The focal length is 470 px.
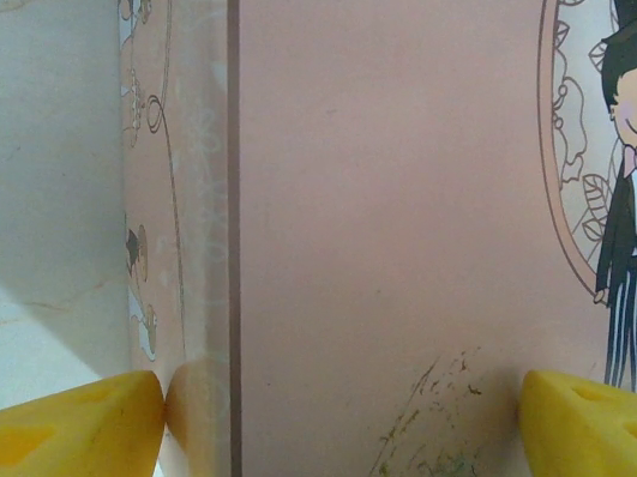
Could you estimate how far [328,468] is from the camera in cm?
7.6

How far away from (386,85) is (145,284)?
0.226ft

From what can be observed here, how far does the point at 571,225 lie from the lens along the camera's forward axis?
3.68 inches

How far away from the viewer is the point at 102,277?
13.1 centimetres

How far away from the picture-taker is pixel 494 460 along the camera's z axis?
0.307 feet

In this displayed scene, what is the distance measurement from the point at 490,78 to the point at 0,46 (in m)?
0.112

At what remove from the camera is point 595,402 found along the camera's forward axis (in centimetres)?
7.6

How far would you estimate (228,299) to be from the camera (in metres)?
0.066

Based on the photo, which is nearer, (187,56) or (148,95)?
(187,56)

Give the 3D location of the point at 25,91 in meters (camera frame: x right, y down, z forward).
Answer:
(-0.072, -0.036, 0.116)

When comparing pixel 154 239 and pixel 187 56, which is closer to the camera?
pixel 187 56

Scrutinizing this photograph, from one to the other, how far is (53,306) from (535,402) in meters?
0.117

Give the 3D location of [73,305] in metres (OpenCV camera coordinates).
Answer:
(-0.066, 0.018, 0.128)

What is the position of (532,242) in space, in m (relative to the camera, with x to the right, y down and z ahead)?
(0.041, 0.001, 0.089)

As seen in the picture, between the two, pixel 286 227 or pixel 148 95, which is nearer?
pixel 286 227

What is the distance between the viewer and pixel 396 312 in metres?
0.077

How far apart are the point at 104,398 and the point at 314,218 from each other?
4.7 centimetres

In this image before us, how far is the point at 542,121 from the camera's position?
3.37 inches

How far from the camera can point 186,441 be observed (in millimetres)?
81

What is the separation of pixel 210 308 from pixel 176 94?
33mm

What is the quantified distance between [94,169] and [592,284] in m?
0.125

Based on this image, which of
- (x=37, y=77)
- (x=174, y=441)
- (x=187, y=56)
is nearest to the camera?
(x=187, y=56)

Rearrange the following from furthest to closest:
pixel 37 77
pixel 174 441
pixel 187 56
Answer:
pixel 37 77
pixel 174 441
pixel 187 56
